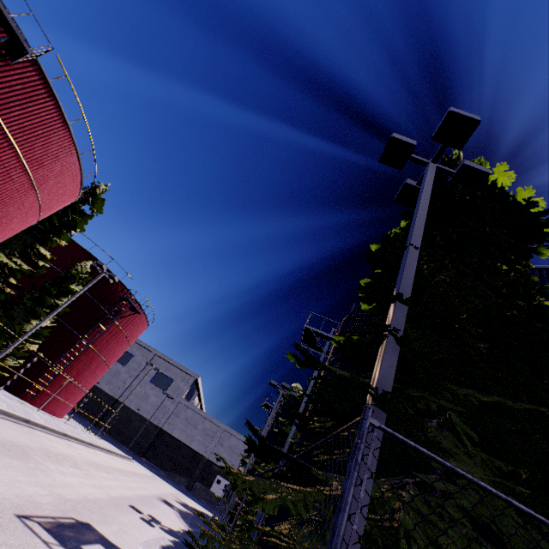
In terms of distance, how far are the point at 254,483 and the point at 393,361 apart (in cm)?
258

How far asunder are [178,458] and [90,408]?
1844 cm

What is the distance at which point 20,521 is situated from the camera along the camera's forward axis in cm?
592

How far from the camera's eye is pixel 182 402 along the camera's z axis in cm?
5188

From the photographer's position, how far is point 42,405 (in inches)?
880

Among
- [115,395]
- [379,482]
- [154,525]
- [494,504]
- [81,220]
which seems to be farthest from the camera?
[115,395]

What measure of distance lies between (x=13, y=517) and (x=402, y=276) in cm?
935

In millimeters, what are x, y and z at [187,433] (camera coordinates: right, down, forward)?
(-15820, 28912, 49875)

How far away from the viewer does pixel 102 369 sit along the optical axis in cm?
2995

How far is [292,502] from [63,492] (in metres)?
10.2

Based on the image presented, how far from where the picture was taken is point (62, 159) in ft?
53.8

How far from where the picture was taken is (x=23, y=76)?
13219 millimetres

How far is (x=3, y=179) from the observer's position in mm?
14188

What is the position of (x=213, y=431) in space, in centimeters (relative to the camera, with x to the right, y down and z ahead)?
(-1133, 2907, 5069)

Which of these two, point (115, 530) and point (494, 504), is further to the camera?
point (115, 530)

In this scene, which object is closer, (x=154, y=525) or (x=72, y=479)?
(x=72, y=479)

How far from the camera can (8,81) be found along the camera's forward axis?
12.8 metres

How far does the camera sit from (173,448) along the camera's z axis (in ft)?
169

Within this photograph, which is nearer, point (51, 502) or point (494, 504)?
point (494, 504)

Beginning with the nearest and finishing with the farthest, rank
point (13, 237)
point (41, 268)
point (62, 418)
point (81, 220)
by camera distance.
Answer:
point (13, 237) < point (41, 268) < point (81, 220) < point (62, 418)

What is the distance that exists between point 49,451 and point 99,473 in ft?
12.2

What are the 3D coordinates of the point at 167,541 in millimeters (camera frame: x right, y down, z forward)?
(-4404, 11020, 11320)

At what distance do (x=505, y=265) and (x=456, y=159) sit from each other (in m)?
5.18
